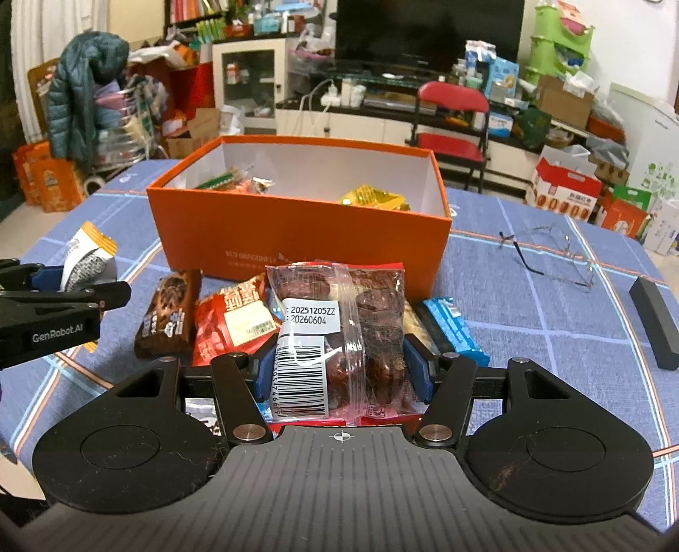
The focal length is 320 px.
At which pixel can you see the blue packet, and how far away, in inches? Write can't see it for anything that's not in the picture.
<452, 325>, 10.4 in
Give the pixel coordinates of a brown cookie packet. Write can't see it for anything that's not in the picture.
<169, 319>
What's the as-the-crow-flies distance from pixel <513, 160> to pixel <247, 241>?
About 57.3 in
Locate any box with one point. Write can't see it for anything that's not in the picture.
<296, 229>
Taking 24 in as the threshold, is pixel <318, 230> beyond it from the camera?
No
